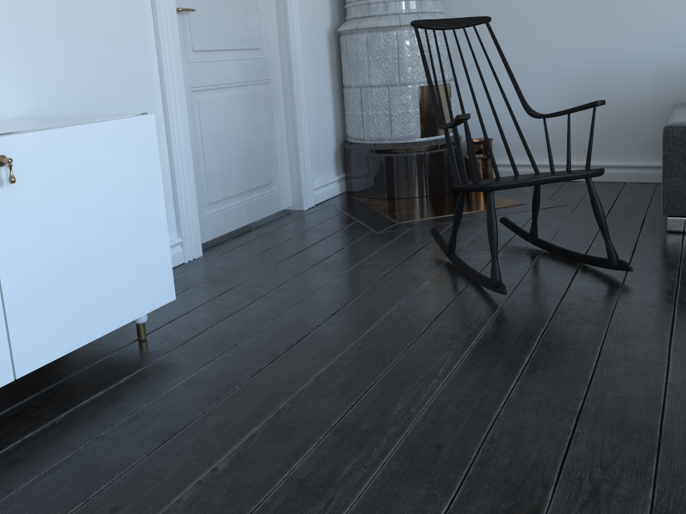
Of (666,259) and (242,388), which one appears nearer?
(242,388)

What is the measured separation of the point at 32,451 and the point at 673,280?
2.09m

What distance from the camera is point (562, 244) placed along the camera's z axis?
117 inches

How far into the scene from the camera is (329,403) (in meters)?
1.80

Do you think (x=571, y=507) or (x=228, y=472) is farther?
(x=228, y=472)

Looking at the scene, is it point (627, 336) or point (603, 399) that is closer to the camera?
point (603, 399)

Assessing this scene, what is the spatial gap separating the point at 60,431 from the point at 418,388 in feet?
2.97

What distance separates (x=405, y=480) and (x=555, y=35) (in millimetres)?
3363

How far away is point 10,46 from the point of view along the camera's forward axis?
2252 millimetres

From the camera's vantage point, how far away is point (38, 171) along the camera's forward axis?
5.78 feet

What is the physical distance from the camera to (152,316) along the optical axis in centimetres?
249

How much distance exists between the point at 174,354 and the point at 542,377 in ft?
3.57

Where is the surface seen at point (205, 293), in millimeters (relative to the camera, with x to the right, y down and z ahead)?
(-532, 140, 2684)

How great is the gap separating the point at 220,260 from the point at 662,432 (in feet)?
6.65

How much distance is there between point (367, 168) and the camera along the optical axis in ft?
13.6

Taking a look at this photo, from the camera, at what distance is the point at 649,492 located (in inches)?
54.3

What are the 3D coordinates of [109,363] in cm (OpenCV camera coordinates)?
(-71, 32, 212)

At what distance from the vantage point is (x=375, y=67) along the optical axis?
3.94m

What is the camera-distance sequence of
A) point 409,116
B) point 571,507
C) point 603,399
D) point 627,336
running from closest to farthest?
point 571,507
point 603,399
point 627,336
point 409,116

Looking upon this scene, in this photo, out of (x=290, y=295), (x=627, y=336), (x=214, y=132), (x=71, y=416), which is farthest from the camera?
(x=214, y=132)

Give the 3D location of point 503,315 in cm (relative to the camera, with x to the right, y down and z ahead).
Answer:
(52, 19, 227)

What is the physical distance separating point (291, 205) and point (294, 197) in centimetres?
5

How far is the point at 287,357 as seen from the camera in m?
2.08
